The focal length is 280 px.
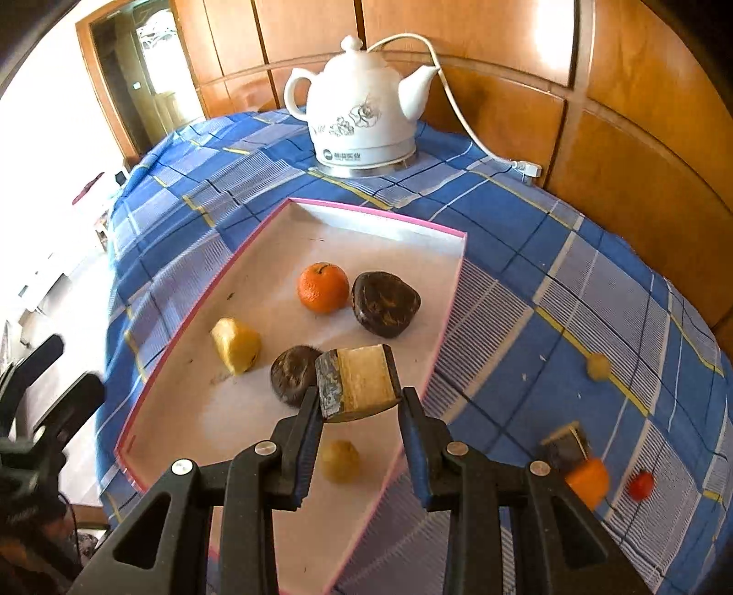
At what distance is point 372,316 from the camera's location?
19.3cm

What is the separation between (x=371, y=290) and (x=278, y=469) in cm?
14.4

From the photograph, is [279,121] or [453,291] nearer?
[453,291]

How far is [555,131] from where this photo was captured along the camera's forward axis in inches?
9.96

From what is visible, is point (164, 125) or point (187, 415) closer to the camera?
point (187, 415)

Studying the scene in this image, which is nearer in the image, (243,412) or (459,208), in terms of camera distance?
(243,412)

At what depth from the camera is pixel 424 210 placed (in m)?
0.288

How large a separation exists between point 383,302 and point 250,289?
131 mm

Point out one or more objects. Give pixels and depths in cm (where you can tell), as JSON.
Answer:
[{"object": "white ceramic kettle", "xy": [362, 109], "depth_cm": 26.5}, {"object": "small orange", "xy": [323, 287], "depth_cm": 20.2}, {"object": "small red fruit", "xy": [640, 485]}, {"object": "small yellowish ball", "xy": [339, 459], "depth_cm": 14.6}, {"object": "blue checked cloth", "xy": [526, 256], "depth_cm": 24.8}, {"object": "pink-rimmed tray", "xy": [380, 211]}]

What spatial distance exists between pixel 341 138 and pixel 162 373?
0.325 metres

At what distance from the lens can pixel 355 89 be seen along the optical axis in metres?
0.250

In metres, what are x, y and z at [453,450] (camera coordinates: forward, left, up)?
(0.076, -0.028, -0.040)

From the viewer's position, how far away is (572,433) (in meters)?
0.131

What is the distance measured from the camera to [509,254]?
251 mm

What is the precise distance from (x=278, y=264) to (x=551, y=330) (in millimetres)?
261

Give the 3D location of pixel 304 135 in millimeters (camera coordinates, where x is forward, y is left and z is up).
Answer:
(438, 104, 345)

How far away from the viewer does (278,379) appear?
0.176m

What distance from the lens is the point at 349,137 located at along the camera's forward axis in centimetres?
29.6
